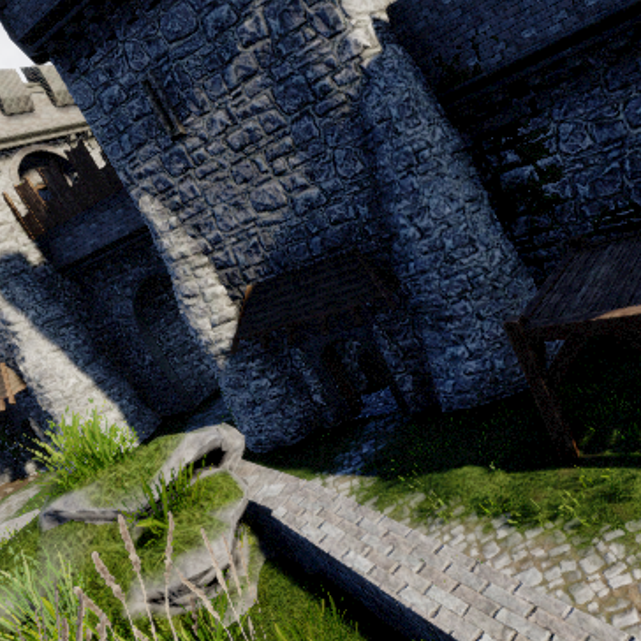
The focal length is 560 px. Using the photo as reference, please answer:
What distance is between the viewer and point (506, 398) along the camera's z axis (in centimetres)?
1385

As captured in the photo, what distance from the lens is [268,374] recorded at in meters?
19.2

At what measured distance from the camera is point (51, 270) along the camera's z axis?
27.5 m

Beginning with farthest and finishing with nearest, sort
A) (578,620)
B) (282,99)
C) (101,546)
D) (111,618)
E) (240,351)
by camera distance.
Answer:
1. (240,351)
2. (282,99)
3. (101,546)
4. (111,618)
5. (578,620)

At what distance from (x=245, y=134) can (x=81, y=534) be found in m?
11.9

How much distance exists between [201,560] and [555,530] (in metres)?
6.90

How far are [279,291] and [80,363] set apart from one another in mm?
13700

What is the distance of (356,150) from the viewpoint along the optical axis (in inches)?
554

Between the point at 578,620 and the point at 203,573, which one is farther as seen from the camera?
the point at 203,573

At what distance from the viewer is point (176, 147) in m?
17.0

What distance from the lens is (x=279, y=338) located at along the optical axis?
18.6m

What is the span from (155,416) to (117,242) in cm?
891

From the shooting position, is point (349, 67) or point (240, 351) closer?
point (349, 67)

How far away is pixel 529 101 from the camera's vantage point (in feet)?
42.2

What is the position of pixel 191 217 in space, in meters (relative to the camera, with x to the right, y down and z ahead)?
(-3.80, -3.23, 18.03)

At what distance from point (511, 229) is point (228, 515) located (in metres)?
11.7

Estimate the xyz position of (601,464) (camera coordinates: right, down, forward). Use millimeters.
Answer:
(5355, 2711, 10128)

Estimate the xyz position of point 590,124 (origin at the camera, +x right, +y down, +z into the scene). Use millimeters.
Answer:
(6380, -4643, 12177)

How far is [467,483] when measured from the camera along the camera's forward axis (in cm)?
1202

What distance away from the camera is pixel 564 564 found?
895 cm

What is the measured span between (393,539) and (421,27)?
498 inches

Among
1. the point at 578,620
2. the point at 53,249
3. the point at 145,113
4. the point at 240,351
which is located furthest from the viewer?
the point at 53,249
